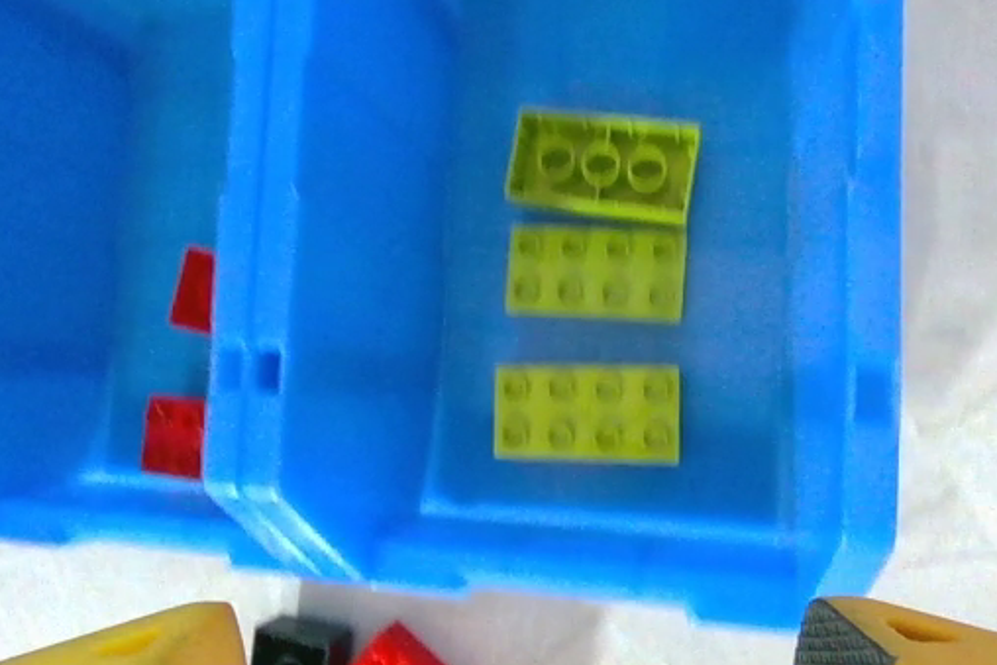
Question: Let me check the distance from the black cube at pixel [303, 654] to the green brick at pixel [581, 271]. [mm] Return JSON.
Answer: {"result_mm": 176}

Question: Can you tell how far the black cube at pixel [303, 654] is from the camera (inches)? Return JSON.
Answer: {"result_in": 11}

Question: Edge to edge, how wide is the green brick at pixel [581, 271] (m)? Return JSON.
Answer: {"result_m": 0.03}

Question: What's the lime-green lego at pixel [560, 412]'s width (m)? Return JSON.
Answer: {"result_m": 0.03}

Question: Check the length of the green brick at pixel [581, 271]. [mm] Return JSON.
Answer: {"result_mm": 63}

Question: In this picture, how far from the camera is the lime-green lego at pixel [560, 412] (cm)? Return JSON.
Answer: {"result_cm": 27}

